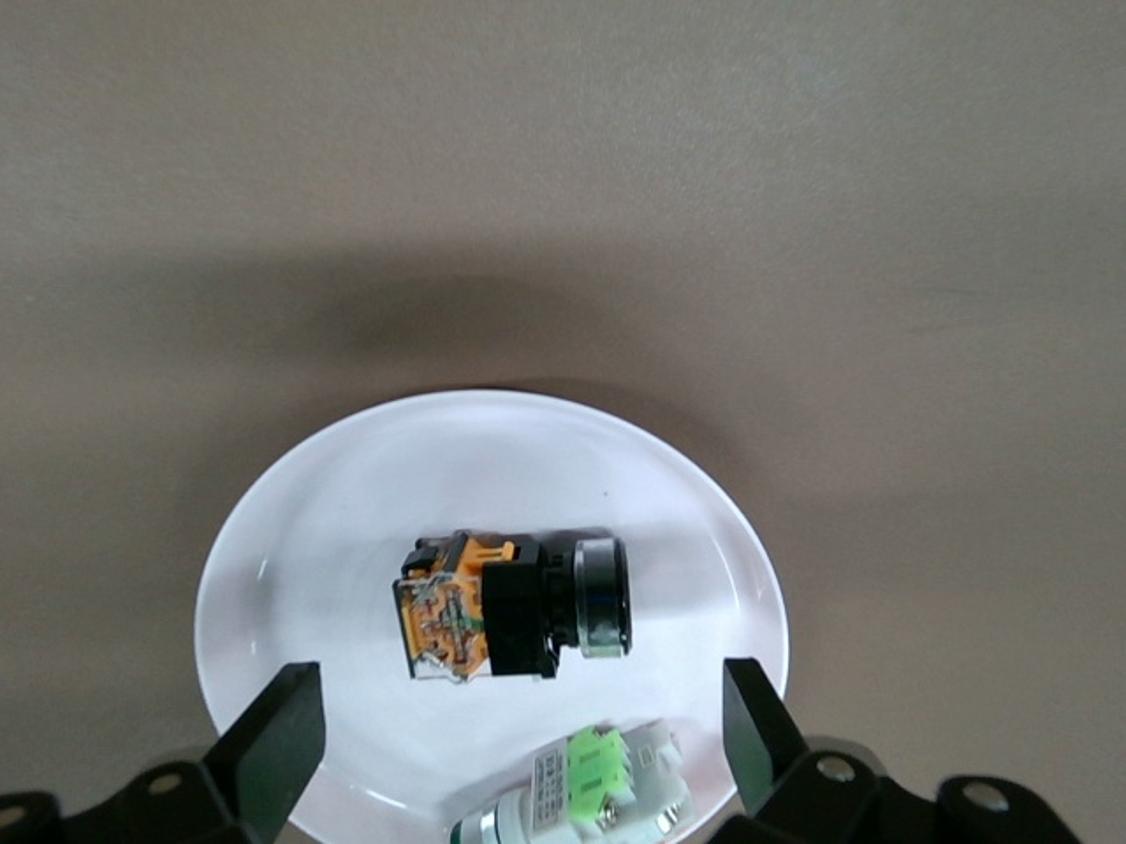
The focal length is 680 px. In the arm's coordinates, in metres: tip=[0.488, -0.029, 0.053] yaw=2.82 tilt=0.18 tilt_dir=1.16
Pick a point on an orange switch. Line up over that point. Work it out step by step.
Orange switch: pixel (511, 605)
Going straight down, the gripper lands at: (529, 604)
Offset right in the image ≈ -0.005 m
Offset up in the image ≈ -0.001 m
Image right, in the arm's axes = (cos(yaw), sin(yaw)) = (cos(2.82), sin(2.82)) = (-0.949, 0.316)
Image up, in the arm's axes = (-sin(yaw), cos(yaw)) = (-0.316, -0.949)
Move = offset right × image right + offset up × image up = -0.005 × (-0.949, 0.316) + (-0.001) × (-0.316, -0.949) = (0.005, -0.001) m
Goal = tip + move = (0.488, -0.029) + (0.005, -0.001) = (0.493, -0.030) m
Length of the move = √(0.005² + (-0.001)²) = 0.005 m
Lined up already (within 0.02 m)? 0.005 < 0.02, so yes
